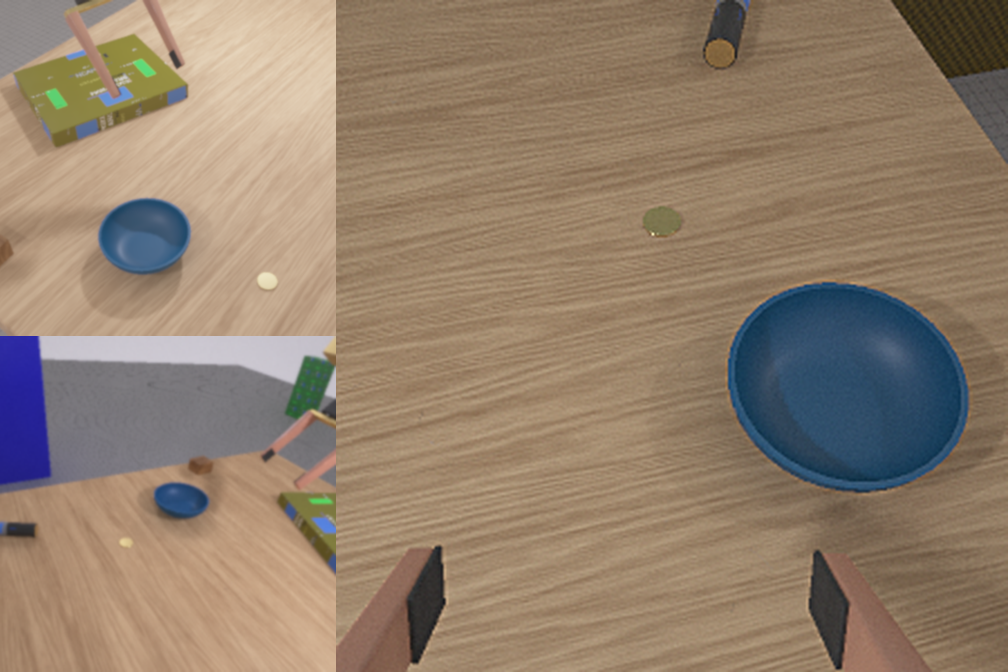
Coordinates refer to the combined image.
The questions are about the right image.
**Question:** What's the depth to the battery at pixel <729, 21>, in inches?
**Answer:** 17.4 inches

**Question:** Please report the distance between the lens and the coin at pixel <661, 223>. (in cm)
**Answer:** 37.5 centimetres

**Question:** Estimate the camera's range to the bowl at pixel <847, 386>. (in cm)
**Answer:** 32.1 centimetres

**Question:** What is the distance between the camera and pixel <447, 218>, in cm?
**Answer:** 37.3 centimetres

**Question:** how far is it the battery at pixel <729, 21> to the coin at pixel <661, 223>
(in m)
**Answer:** 0.154 metres

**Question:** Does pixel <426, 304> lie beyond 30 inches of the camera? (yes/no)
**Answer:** no

